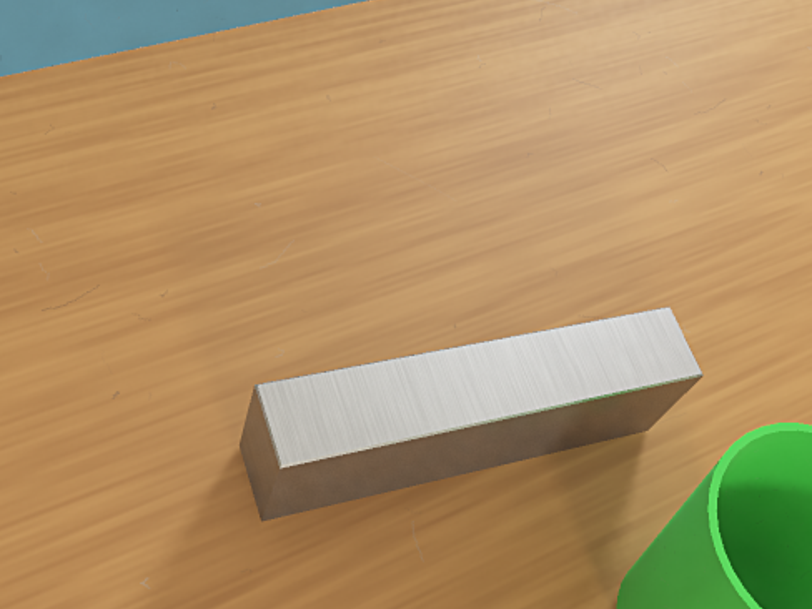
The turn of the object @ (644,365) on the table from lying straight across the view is 19 deg.
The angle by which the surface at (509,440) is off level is 90 deg.
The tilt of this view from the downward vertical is 35 deg.
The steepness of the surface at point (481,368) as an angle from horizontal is 0 deg.
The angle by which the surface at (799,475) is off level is 83 deg.
